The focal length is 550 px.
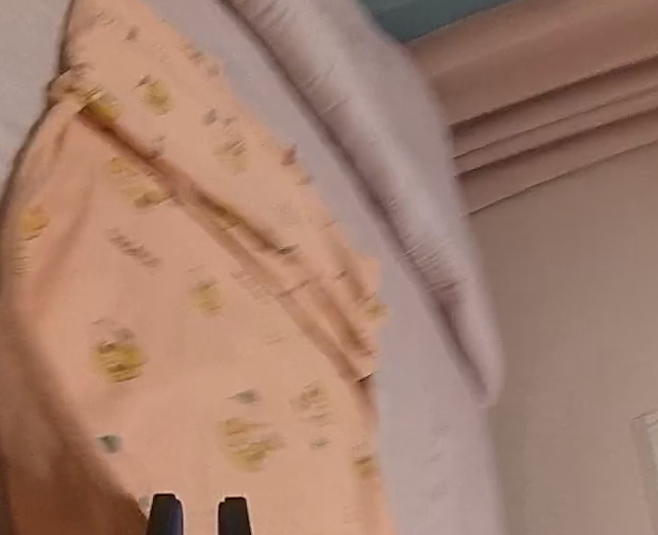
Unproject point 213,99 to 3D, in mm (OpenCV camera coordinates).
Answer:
(-72, -115, 355)

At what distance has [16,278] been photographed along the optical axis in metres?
0.16

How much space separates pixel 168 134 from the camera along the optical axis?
0.922 ft

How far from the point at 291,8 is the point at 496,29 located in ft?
3.42

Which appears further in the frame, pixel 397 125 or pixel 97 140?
pixel 397 125

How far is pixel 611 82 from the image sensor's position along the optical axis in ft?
4.74

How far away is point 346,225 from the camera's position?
566 millimetres

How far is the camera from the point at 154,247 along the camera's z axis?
24.5 cm

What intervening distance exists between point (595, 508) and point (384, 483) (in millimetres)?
1033

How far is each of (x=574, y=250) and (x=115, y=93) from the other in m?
1.53

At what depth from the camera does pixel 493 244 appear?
5.455ft

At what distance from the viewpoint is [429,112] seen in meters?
1.31

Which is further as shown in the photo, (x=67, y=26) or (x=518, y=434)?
(x=518, y=434)

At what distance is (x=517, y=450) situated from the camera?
4.300 feet

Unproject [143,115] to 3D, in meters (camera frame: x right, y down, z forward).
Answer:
(-0.090, -0.081, 0.265)

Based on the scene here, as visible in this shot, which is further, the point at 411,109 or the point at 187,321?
the point at 411,109

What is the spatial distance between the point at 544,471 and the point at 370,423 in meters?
1.05
